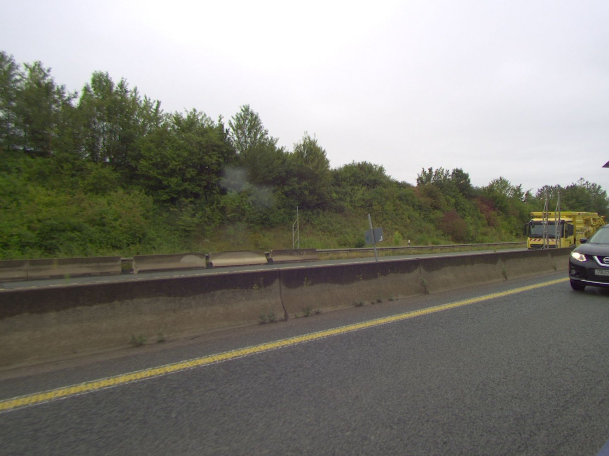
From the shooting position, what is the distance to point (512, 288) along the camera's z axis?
9.84 m

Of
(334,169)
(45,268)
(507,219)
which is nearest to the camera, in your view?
(45,268)

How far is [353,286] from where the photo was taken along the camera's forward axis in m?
7.75

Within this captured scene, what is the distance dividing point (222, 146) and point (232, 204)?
4840 mm

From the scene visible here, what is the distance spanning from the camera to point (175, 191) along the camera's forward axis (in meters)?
31.8

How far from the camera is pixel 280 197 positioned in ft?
126

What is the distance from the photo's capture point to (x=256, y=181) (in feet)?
125

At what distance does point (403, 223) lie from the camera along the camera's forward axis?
47.4 m

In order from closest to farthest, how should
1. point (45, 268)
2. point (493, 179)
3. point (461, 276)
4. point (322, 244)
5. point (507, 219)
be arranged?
point (461, 276) → point (45, 268) → point (322, 244) → point (507, 219) → point (493, 179)

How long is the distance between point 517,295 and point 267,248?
25.5m

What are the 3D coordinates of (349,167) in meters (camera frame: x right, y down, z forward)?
(5.86, -7.61, 51.70)

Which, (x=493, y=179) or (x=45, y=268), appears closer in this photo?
(x=45, y=268)

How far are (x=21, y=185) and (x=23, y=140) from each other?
16.6ft

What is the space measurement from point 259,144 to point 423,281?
29097 mm

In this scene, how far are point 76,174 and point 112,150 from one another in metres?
7.68

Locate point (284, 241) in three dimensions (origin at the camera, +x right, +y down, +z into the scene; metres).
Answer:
(-1.69, 1.12, 33.69)

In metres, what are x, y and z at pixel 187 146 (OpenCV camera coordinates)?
(-9.36, -6.27, 32.03)

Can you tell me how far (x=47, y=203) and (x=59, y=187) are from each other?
2.64 meters

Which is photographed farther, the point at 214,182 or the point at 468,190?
the point at 468,190

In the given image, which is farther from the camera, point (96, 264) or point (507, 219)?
point (507, 219)

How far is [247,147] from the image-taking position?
37099 millimetres

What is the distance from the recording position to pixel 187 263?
23183 mm

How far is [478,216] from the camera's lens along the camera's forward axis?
60.1 m
